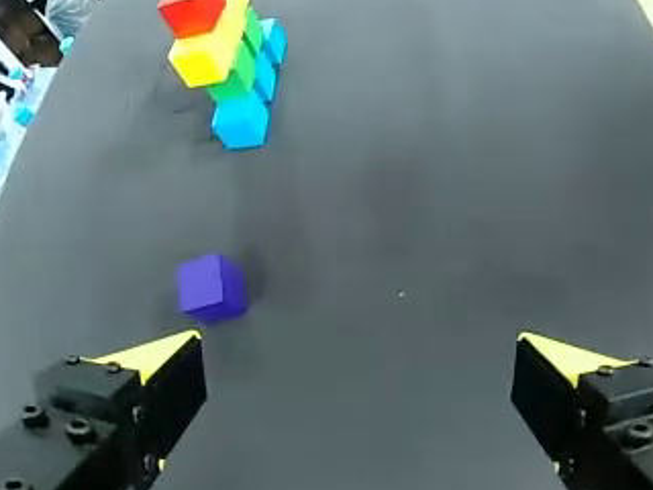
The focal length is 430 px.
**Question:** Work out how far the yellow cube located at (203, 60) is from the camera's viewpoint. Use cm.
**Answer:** about 25 cm

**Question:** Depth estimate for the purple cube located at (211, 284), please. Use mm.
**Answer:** about 230 mm

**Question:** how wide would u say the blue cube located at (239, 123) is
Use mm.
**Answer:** about 40 mm

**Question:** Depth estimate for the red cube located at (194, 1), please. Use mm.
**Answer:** about 230 mm

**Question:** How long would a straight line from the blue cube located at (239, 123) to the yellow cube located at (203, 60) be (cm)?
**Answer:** about 6 cm

